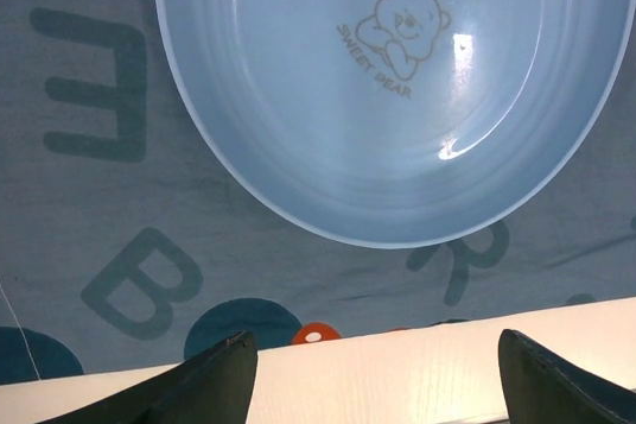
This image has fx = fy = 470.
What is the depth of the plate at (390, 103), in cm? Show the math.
Real size ≈ 18.2 cm
Edge pixels: (195, 122), (593, 122)
Size in pixels = 593 − 195 = 398 px
Distance = focal length × real size / size in pixels = 470 × 18.2 / 398 = 21.5 cm
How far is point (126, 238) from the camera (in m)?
0.23
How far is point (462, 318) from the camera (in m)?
0.29
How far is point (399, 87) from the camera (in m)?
0.22
